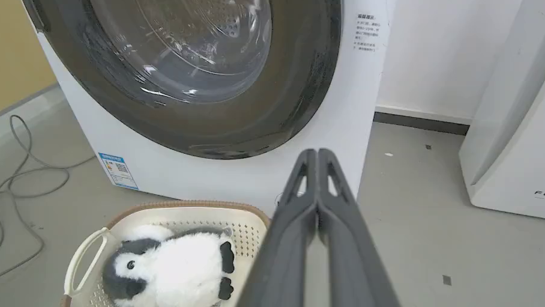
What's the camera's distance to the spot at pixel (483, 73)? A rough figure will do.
78 centimeters.
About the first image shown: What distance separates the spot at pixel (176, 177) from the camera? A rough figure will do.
69 centimeters.
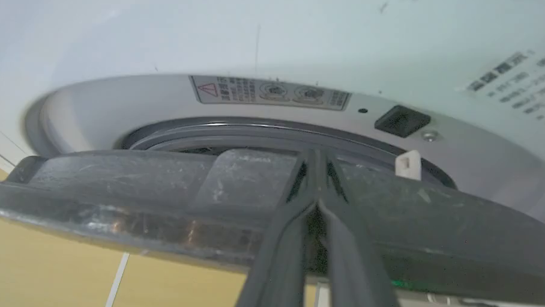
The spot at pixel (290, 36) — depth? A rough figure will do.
9 centimeters.
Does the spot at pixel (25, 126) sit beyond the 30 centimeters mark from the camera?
No.
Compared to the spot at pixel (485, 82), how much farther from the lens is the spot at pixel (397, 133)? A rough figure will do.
7 centimeters.
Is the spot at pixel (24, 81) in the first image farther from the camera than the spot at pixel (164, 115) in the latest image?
Yes.
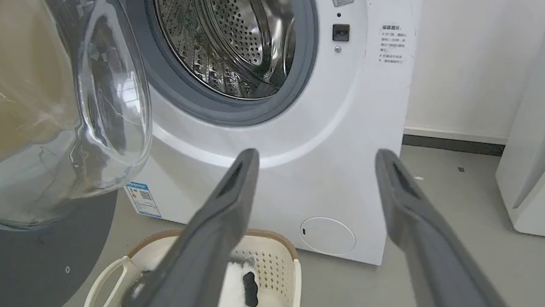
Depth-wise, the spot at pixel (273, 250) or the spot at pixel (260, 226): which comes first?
The spot at pixel (273, 250).
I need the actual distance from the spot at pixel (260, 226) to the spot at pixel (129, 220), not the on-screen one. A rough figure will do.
40 centimeters.
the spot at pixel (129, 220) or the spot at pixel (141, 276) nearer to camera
The spot at pixel (141, 276).
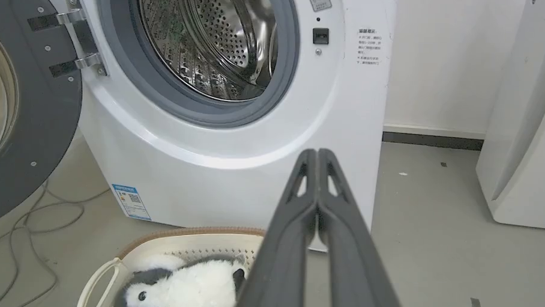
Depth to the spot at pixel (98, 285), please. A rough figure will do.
51 centimeters.
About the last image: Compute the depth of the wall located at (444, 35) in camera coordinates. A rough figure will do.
74 centimeters.
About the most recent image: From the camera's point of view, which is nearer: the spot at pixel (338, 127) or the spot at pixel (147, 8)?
The spot at pixel (338, 127).
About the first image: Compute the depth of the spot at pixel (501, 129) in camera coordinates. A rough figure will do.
58 centimeters.
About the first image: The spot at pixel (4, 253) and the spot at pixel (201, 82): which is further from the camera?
The spot at pixel (4, 253).
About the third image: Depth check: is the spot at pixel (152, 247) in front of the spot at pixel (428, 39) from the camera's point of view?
Yes.
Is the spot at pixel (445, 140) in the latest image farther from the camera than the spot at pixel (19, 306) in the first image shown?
Yes.
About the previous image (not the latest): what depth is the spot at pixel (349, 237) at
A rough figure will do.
57 centimeters.
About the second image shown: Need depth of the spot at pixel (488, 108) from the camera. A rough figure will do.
10 centimeters.
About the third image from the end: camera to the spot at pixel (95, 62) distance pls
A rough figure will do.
12 centimeters.
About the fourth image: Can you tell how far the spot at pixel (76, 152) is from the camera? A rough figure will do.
118 centimeters.
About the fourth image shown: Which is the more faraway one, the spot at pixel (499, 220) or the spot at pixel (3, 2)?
The spot at pixel (499, 220).
